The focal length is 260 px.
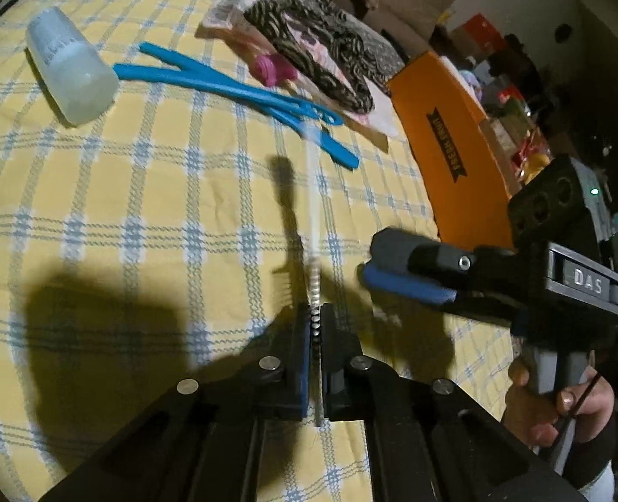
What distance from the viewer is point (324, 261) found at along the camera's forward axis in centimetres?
15.6

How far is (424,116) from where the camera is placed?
0.276 m

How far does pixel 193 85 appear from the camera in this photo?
5.20 inches

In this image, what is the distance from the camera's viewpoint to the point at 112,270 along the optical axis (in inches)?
3.48

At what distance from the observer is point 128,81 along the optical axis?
107 millimetres

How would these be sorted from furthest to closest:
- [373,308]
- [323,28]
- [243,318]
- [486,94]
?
[486,94] → [323,28] → [373,308] → [243,318]

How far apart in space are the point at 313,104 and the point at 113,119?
0.463 feet

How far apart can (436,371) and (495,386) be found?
0.198 metres

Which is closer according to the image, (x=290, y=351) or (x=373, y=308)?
(x=290, y=351)

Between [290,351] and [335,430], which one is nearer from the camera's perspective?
[290,351]

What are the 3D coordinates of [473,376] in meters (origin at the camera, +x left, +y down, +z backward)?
(-0.187, 0.146, -0.237)

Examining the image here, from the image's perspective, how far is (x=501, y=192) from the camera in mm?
203

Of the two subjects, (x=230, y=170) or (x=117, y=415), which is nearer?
(x=117, y=415)

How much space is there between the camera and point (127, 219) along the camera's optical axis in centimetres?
9.7

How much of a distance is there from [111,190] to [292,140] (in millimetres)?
122

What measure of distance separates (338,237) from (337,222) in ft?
0.036

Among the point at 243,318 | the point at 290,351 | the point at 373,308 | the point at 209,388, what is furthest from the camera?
the point at 373,308

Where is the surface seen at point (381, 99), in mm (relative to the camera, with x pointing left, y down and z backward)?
(-87, -183, -275)

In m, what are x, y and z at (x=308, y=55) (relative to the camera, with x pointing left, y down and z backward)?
(0.001, -0.142, -0.156)

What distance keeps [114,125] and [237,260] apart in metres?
0.101

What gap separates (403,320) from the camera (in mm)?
187

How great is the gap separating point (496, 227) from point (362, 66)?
24.8 centimetres

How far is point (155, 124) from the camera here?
4.53 inches
